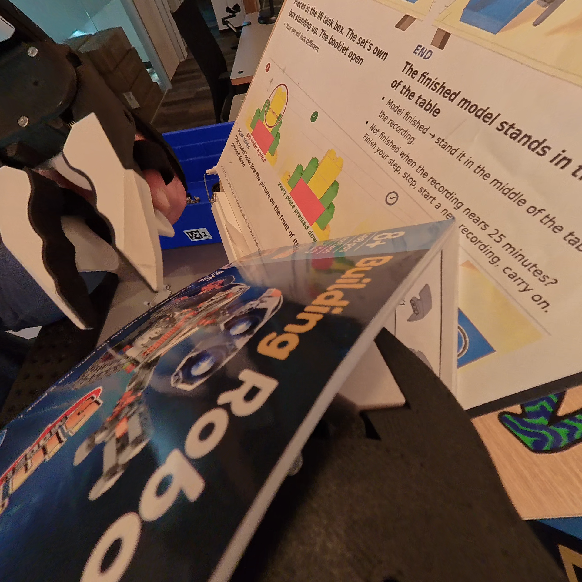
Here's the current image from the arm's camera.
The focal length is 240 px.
1. Along the viewing direction, how far away is the spot at pixel (x=208, y=113)? [centimetres] Leave out the unit.
302.8
2. I'd like the distance from the camera to the spot at pixel (x=259, y=109). [centimetres] Leave out the unit.
21.1
3. Which one is more in the foreground, the spot at pixel (x=454, y=408) or the spot at pixel (x=69, y=133)?
spot at pixel (x=454, y=408)
